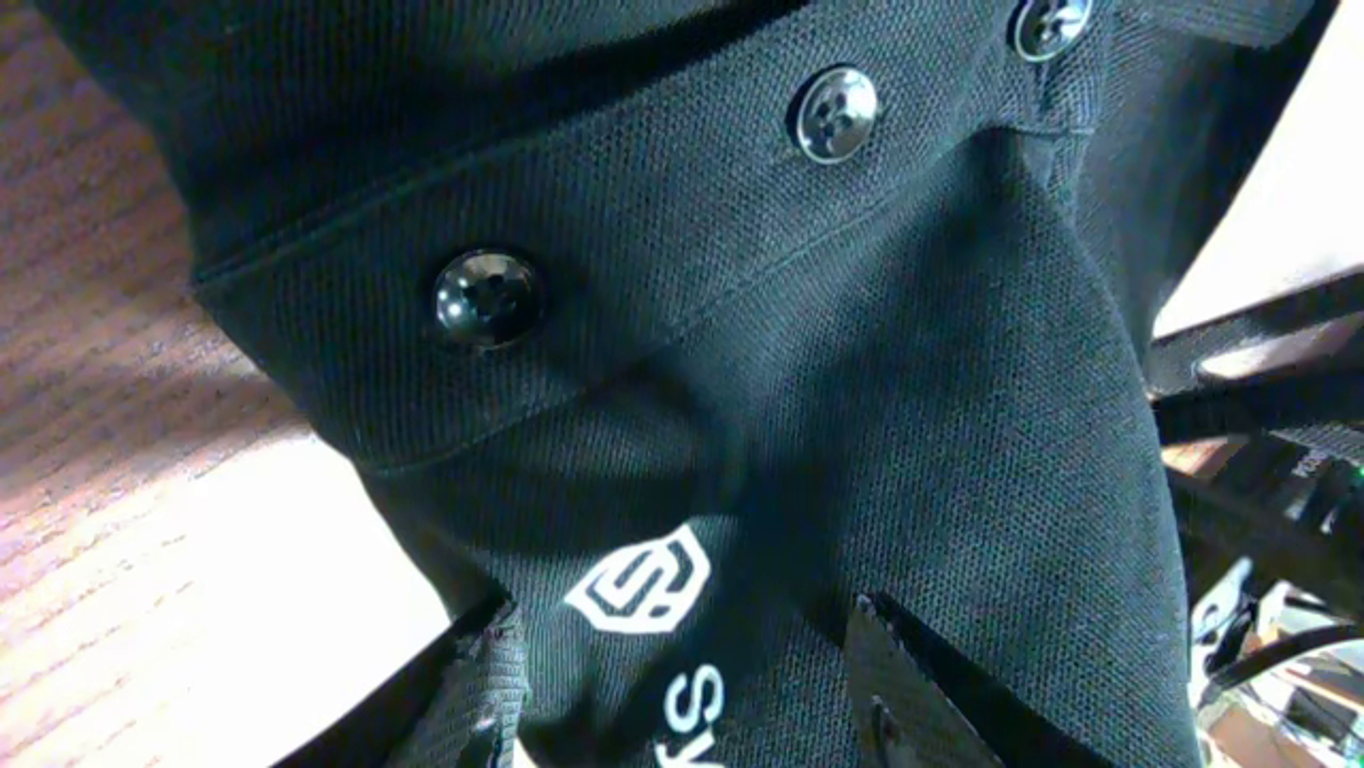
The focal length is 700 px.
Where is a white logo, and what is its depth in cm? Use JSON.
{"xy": [636, 581], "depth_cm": 9.7}
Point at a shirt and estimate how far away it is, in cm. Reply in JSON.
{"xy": [853, 385], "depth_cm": 10.3}
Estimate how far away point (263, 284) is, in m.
0.068
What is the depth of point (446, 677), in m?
0.069
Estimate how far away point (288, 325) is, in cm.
7.0
